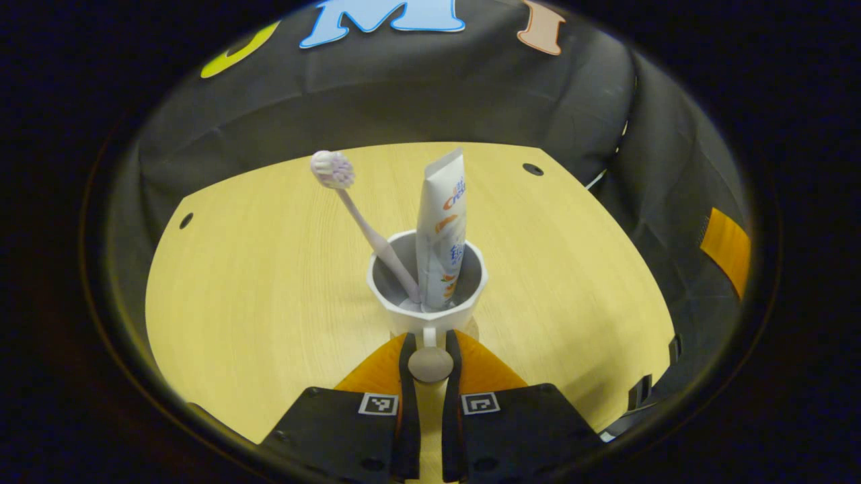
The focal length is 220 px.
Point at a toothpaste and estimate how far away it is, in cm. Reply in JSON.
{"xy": [440, 230], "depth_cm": 10.2}
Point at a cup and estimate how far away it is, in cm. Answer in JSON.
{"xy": [420, 323], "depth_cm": 11.8}
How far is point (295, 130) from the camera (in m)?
0.377
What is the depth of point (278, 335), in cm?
19.9
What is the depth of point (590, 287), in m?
0.278
